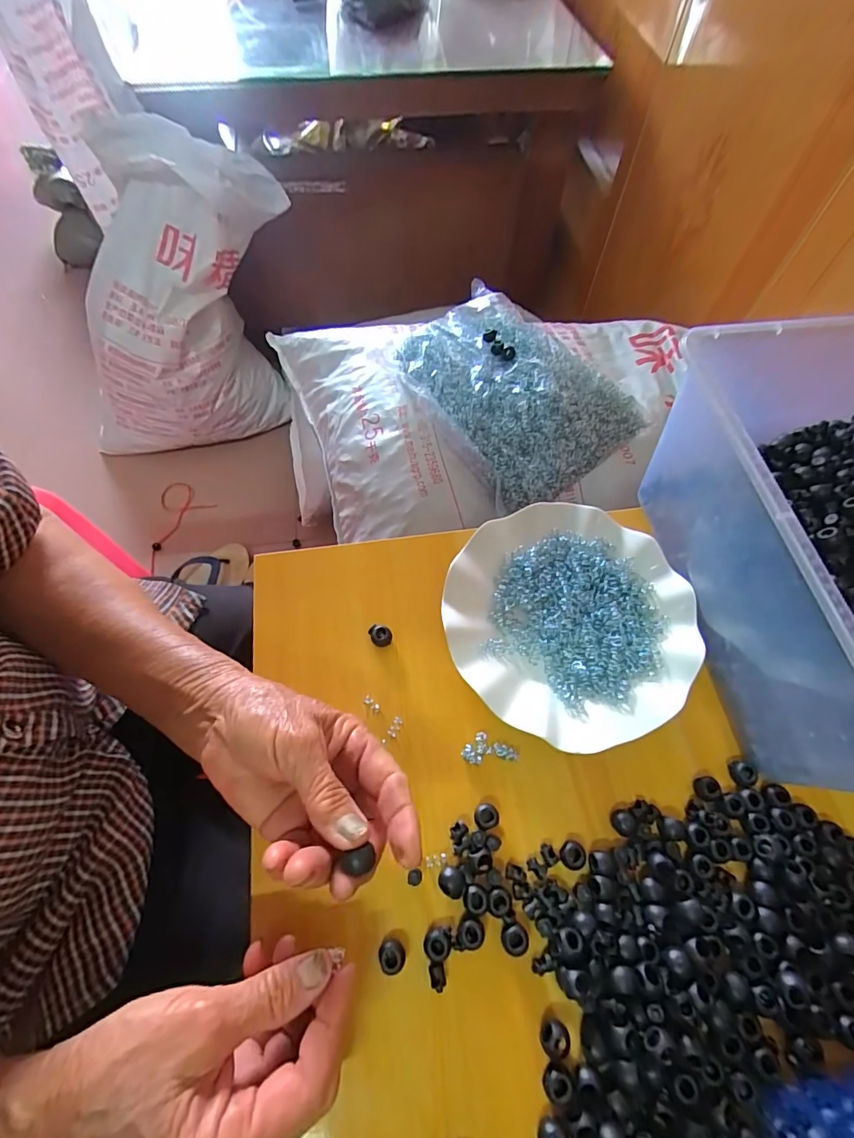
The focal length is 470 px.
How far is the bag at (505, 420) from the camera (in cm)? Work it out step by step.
Opposite edges: (451, 311), (577, 484)
Actual size ≈ 24.7 cm
Size in pixels = √((577 − 451)² + (484 − 311)²) = 214 px
Distance = focal length × actual size ÷ size in pixels = 470 × 24.7 ÷ 214 = 54.2 cm
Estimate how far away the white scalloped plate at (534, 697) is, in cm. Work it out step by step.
Opposite edges: (443, 631), (700, 631)
Actual size ≈ 19.4 cm
Size in pixels = 700 − 443 = 257 px
Distance = focal length × actual size ÷ size in pixels = 470 × 19.4 ÷ 257 = 35.5 cm
